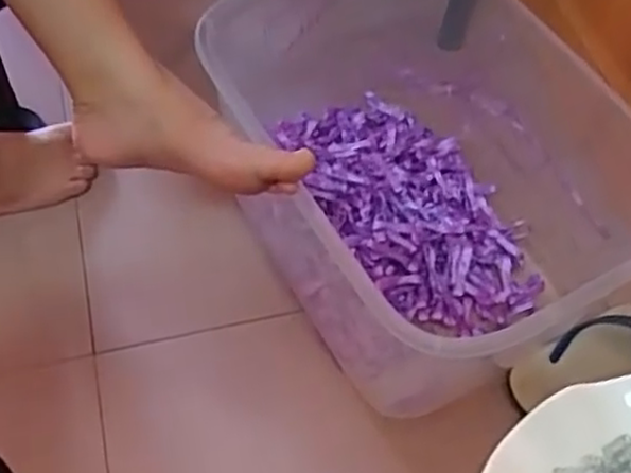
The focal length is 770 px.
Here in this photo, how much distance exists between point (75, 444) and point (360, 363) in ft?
1.067

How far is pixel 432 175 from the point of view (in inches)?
37.37

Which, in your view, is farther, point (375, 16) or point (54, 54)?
point (375, 16)

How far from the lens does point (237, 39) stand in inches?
41.79

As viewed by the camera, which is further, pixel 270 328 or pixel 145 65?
pixel 270 328

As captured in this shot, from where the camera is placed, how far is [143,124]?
648 mm

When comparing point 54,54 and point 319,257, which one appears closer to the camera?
point 54,54

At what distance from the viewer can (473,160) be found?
100.5cm

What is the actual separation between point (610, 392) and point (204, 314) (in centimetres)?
74.2

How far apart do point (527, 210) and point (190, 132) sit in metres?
0.510

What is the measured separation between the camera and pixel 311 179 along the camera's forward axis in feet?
3.030

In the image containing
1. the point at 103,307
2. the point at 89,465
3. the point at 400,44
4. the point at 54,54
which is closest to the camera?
the point at 54,54

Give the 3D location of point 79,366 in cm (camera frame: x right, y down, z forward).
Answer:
(-25.8, 14.1, 84.4)

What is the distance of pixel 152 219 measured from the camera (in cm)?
96.2

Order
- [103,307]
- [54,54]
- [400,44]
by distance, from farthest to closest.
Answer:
[400,44] > [103,307] > [54,54]

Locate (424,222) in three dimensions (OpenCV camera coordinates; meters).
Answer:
(0.129, -0.017, 0.921)

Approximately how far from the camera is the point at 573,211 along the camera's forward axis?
0.972 metres

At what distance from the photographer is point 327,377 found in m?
0.862

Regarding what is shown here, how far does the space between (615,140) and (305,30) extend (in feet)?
1.412

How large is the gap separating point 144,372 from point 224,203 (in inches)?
9.00

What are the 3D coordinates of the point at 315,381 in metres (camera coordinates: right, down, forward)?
(0.000, 0.159, 0.863)

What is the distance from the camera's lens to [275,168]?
2.105 feet

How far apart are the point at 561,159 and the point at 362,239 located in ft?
0.988
